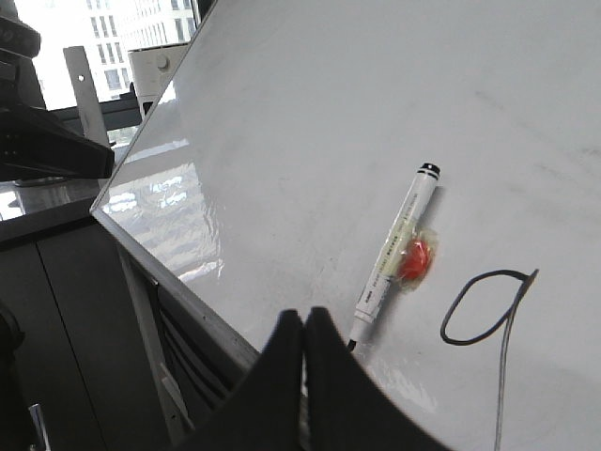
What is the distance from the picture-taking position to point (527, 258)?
0.267 metres

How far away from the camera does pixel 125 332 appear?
108.8cm

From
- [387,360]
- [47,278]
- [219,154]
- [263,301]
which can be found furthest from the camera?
[47,278]

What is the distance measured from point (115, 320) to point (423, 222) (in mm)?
936

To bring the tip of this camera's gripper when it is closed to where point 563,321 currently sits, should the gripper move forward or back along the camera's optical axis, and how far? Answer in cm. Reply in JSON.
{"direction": "forward", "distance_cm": 12.2}

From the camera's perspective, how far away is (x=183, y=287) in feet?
1.714

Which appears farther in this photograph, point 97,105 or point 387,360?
point 97,105

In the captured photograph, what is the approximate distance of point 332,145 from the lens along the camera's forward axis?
44.9 centimetres

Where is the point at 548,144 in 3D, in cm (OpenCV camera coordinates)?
(15.3, -4.5, 28.9)

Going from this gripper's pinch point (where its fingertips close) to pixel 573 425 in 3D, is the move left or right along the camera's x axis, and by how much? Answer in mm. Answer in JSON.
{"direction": "right", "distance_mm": 125}

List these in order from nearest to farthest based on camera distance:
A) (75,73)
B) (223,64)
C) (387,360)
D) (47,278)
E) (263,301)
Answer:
(387,360)
(263,301)
(223,64)
(75,73)
(47,278)

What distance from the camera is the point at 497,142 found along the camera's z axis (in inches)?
12.46

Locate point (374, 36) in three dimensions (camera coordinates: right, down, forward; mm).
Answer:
(73, -187, 481)

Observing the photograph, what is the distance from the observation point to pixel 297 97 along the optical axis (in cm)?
54.1

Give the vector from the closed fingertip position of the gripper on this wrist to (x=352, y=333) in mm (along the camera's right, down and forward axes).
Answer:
(32, 48, 195)

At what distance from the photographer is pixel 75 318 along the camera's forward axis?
1020 millimetres

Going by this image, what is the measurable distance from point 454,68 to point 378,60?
9.7cm

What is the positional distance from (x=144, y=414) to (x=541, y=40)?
118.4 centimetres

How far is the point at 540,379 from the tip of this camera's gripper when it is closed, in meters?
0.174

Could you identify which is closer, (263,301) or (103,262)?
(263,301)

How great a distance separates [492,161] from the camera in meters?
0.313

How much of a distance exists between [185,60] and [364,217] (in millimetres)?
696

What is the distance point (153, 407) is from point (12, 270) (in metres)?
0.489

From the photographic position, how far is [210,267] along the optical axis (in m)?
0.505

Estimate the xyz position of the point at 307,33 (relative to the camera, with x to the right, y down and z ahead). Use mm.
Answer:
(4, -234, 593)

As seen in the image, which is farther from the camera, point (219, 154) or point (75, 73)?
point (75, 73)

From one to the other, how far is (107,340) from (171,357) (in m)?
0.297
